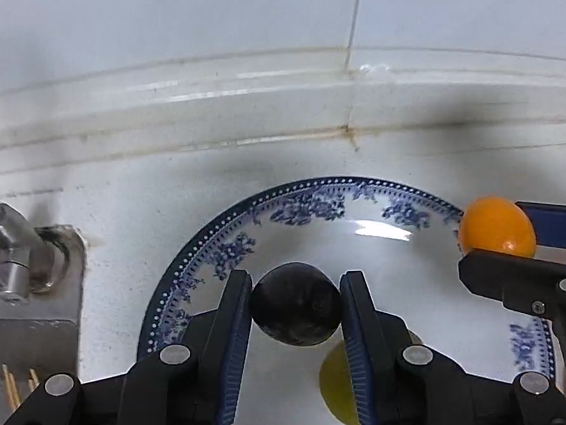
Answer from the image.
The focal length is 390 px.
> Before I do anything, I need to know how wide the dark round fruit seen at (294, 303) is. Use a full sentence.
The true width of the dark round fruit seen at (294, 303) is 1.1 inches.
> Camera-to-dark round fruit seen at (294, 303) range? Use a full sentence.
The camera is separated from the dark round fruit seen at (294, 303) by 4.3 inches.
